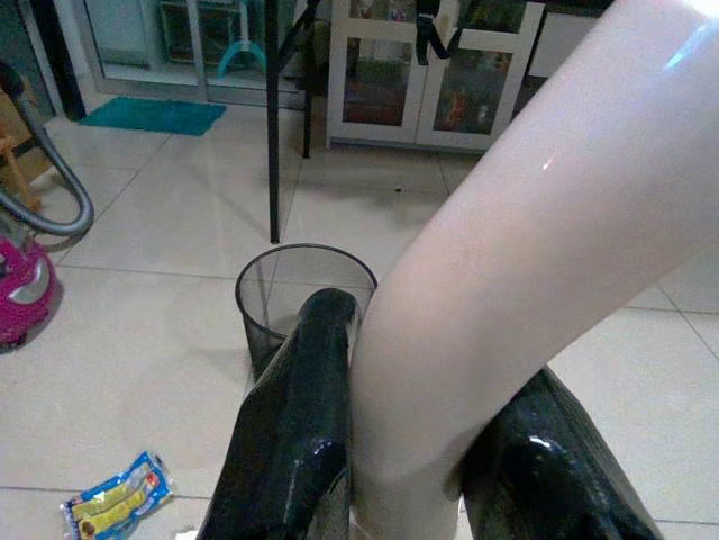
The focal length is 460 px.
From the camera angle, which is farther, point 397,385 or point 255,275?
point 255,275

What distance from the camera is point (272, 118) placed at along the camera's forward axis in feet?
3.373

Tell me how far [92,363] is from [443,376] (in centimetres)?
98.5

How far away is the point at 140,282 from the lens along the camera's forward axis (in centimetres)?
105.9

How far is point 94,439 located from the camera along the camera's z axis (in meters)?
0.761

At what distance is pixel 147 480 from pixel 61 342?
0.387 metres

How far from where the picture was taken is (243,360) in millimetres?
903

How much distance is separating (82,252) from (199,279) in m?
0.320

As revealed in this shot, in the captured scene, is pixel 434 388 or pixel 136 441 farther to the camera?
pixel 136 441

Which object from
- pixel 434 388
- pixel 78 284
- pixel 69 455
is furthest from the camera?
pixel 78 284

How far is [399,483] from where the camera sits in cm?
6.9

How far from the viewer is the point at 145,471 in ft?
2.325

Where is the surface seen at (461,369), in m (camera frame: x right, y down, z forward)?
(0.013, 0.013, 0.058)

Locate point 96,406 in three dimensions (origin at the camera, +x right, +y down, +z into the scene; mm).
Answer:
(-466, 246, 807)

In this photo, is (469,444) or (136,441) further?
(136,441)

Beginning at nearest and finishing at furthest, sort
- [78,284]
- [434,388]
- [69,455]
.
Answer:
1. [434,388]
2. [69,455]
3. [78,284]

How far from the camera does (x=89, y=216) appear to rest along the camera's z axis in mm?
1214

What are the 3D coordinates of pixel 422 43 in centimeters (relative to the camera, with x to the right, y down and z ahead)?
(11.5, -41.0, 83.7)

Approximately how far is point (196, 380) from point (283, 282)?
247mm

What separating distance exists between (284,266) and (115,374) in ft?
1.253

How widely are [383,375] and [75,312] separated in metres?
1.103

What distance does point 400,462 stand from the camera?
0.216 feet

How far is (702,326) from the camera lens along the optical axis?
3.520ft
